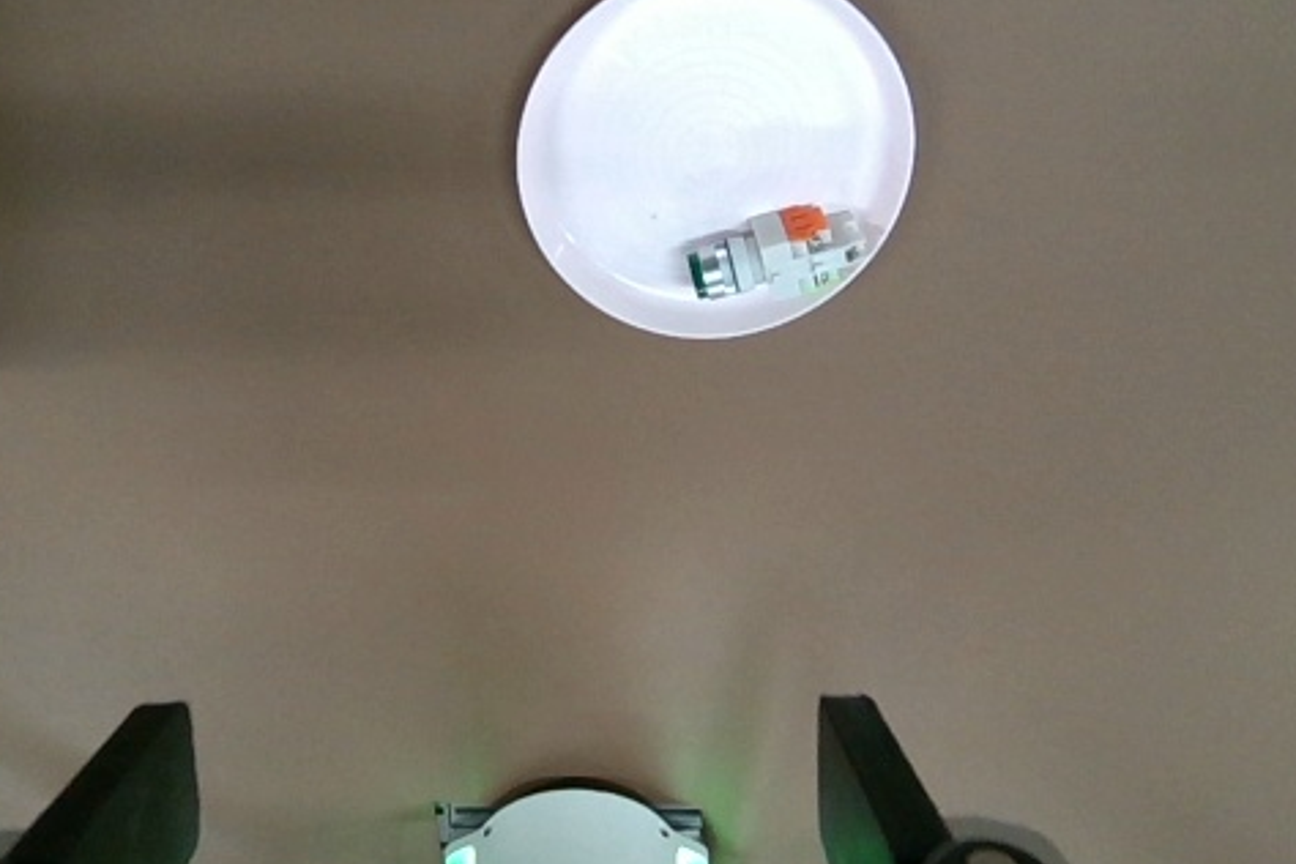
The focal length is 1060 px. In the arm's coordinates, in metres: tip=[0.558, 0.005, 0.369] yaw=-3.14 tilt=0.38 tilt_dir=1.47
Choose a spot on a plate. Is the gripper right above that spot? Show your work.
Plate: pixel (725, 94)
Going straight down, the gripper lands at: (575, 77)
Error right in the picture ≈ 0.070 m
Error up in the picture ≈ -0.009 m
Picture right, in the arm's axes = (cos(yaw), sin(yaw)) = (cos(-3.14), sin(-3.14)) = (-1.000, -0.002)
Picture up, in the arm's axes = (-sin(yaw), cos(yaw)) = (0.002, -1.000)
Move = error right * picture right + error up * picture up = 0.070 * (-1.000, -0.002) + (-0.009) * (0.002, -1.000) = (-0.070, 0.009) m
Goal = tip + move = (0.558, 0.005) + (-0.070, 0.009) = (0.488, 0.014) m
Length of the move = sqrt((-0.070)^2 + 0.009^2) = 0.071 m
Lined up (within 0.02 m)? 0.071 >= 0.02, so no
